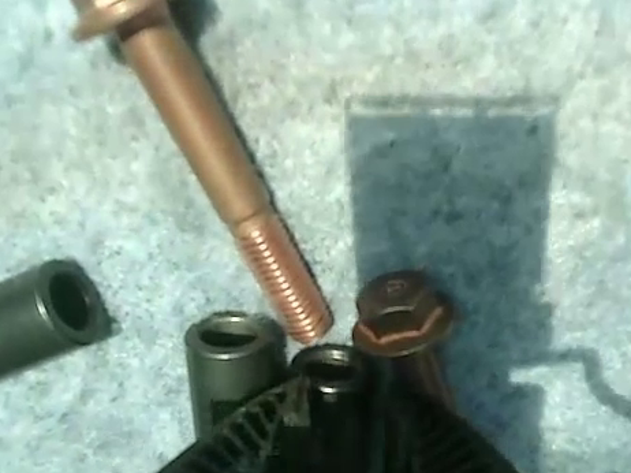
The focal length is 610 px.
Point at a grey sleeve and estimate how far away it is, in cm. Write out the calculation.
Pixel: (232, 358)
Endpoints: (189, 377), (287, 366)
Size in the image = √((287 - 189)² + (377 - 366)²) = 99 px
Actual size ≈ 1.9 cm
Distance = focal length × actual size / size in the image = 610 × 1.9 / 99 = 11.7 cm
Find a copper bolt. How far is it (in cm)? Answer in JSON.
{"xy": [195, 136], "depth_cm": 10.3}
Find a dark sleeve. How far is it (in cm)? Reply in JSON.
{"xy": [328, 428], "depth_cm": 11.4}
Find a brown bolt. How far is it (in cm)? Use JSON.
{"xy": [402, 317], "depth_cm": 10.8}
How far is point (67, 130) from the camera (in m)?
0.112
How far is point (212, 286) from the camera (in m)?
0.126
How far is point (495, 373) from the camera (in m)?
0.134
